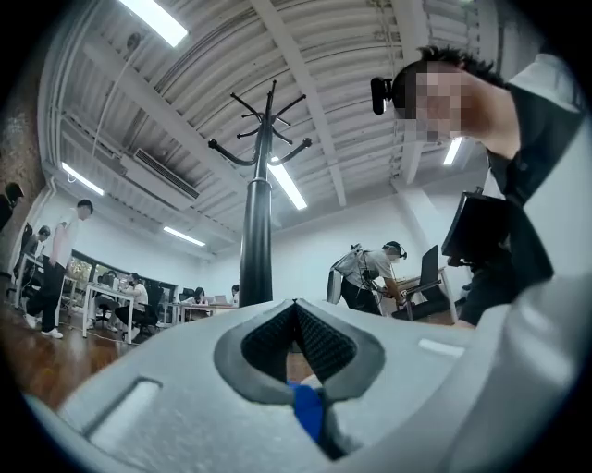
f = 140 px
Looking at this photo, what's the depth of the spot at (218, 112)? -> 146 cm.
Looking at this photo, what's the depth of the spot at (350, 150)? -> 234 cm.
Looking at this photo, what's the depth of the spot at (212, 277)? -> 423 cm.
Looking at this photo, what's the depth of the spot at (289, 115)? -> 170 cm.
